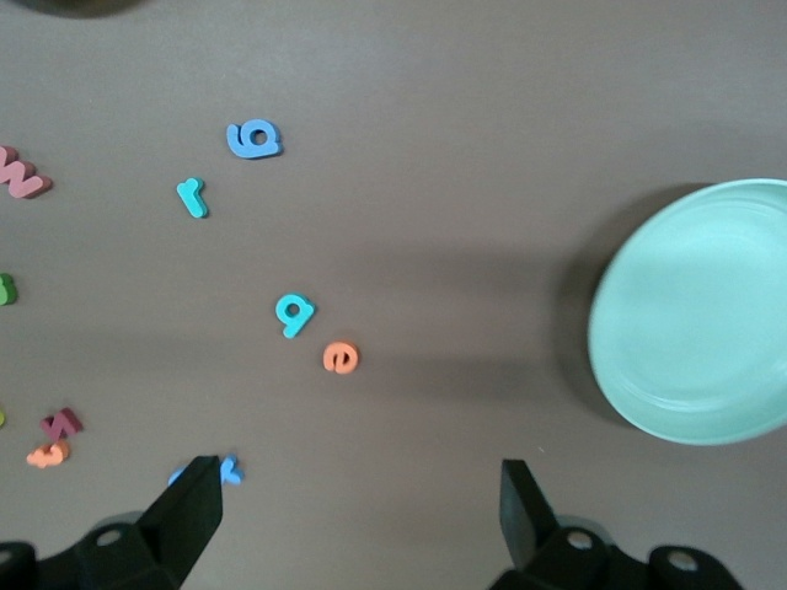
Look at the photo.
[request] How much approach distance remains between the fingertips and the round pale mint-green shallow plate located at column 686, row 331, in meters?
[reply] Approximately 0.195 meters.
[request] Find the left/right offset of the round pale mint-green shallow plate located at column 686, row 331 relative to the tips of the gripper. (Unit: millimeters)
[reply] 233 millimeters to the right to line up with the round pale mint-green shallow plate located at column 686, row 331.
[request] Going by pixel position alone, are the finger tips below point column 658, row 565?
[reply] No.
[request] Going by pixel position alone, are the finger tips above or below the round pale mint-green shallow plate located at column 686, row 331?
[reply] In the picture, the finger tips are below the round pale mint-green shallow plate located at column 686, row 331.
